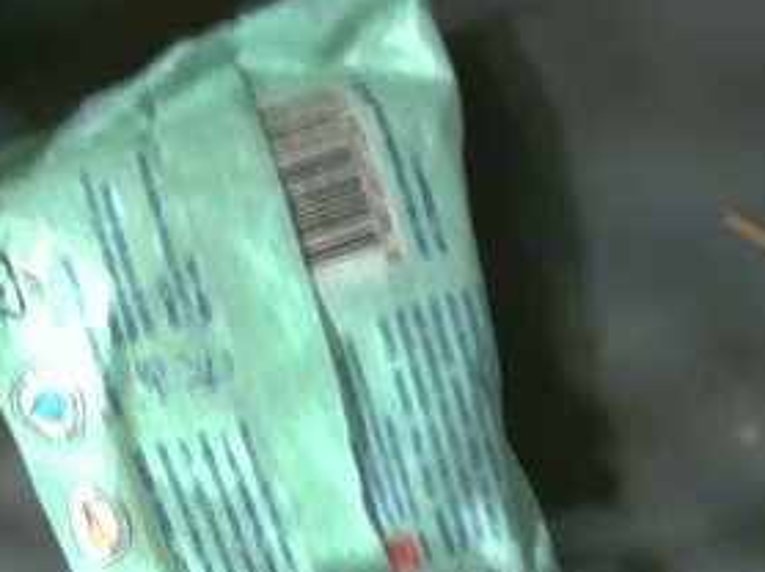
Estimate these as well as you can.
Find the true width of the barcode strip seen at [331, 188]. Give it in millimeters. It's about 12 mm across.
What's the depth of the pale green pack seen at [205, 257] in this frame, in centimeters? Somewhere near 11.8 cm.
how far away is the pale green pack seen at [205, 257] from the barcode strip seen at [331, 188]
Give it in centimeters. Around 1.9 cm, point to point.
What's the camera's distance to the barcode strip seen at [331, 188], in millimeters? About 118 mm from the camera.
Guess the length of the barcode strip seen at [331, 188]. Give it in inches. Estimated 0.9 in.
